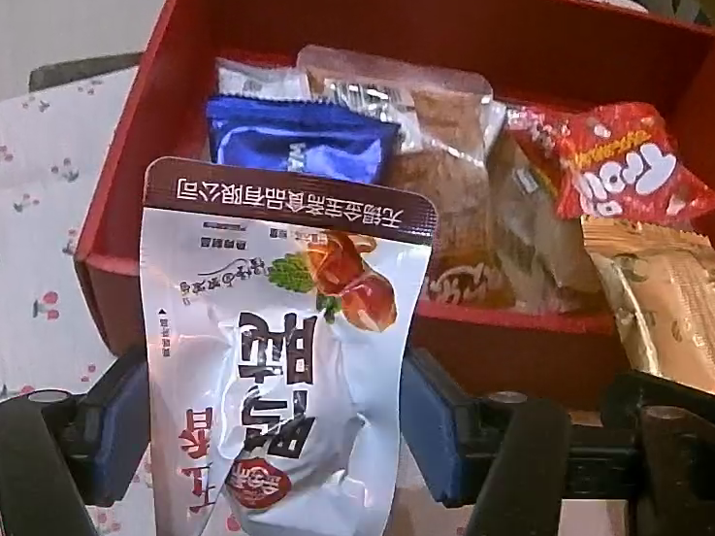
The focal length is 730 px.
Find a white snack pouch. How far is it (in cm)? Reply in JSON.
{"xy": [278, 285], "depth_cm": 15.7}
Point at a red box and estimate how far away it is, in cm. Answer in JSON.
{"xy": [257, 5], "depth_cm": 36.0}
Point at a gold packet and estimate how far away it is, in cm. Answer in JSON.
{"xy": [688, 329], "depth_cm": 16.4}
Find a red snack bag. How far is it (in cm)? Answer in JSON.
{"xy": [618, 158], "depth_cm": 27.9}
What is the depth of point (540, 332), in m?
0.23
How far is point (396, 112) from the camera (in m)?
0.30
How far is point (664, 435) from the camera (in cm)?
8.6
